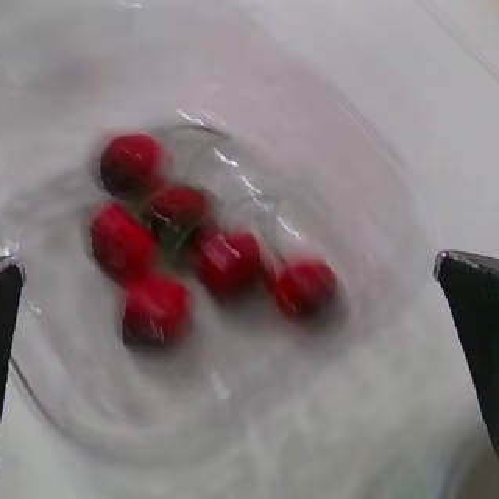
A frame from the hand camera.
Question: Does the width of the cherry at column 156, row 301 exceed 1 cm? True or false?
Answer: True.

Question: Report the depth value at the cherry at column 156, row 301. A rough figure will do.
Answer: 0.24 m.

